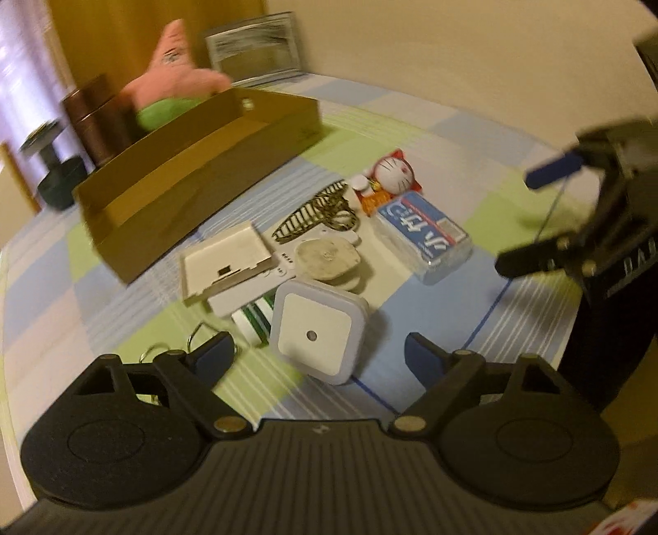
[request] Say the depth of the spot at <120, 306>.
[reply] 27.8 centimeters
[request] What is the distance between the spot at <120, 306> and the spot at <467, 448>, measured point to point?
[reply] 33.6 centimeters
[request] how far away is the spot at <386, 321> from the camera in this shot
[reply] 23.6 centimeters
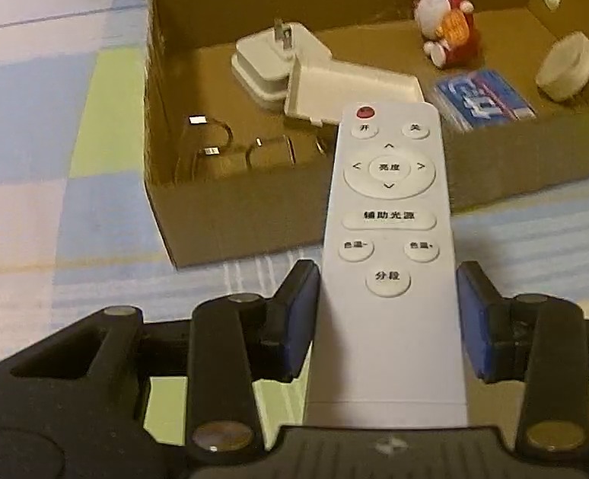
[request] Say the depth of the spot at <515, 243>.
[reply] 30.4 centimeters
[request] What is the distance between the spot at <11, 305> and the spot at <271, 250>, measured point to point?
[reply] 15.3 centimeters
[request] how far away is the spot at <11, 305> from the camera in this shot
[reply] 29.2 centimeters
